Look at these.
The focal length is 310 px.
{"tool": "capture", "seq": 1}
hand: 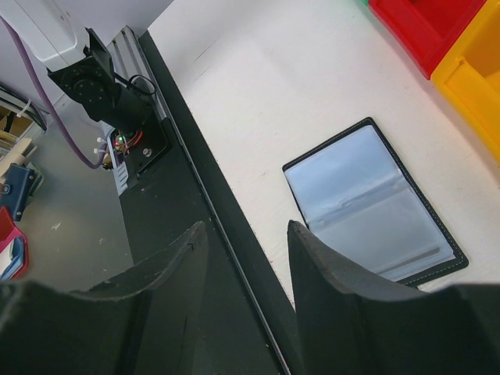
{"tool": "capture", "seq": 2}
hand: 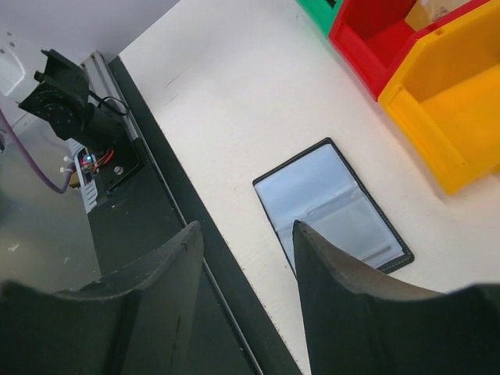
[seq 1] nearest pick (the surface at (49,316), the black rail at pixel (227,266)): the surface at (49,316)
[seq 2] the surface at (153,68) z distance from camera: 56.5 centimeters
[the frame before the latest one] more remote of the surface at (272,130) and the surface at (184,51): the surface at (184,51)
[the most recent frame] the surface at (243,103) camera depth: 43.1 centimeters
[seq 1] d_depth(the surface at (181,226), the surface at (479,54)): 14.7 centimeters
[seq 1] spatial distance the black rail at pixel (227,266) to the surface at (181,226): 8.7 centimeters
